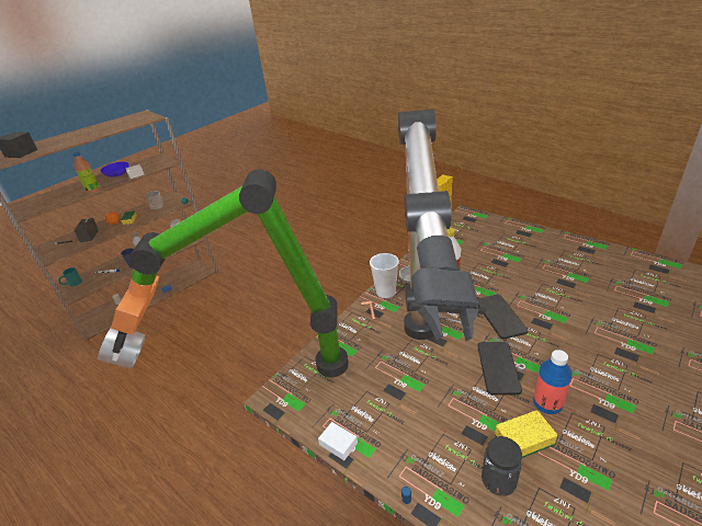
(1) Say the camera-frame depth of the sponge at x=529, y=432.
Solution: 35.0 inches
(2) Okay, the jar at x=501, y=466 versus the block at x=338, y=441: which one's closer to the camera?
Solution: The jar
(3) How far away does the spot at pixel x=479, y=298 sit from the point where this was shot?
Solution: 49.8 inches
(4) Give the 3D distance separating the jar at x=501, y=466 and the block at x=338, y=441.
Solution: 12.7 inches
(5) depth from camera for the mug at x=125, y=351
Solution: 40.4 inches
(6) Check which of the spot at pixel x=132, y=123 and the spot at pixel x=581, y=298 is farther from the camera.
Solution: The spot at pixel x=132, y=123
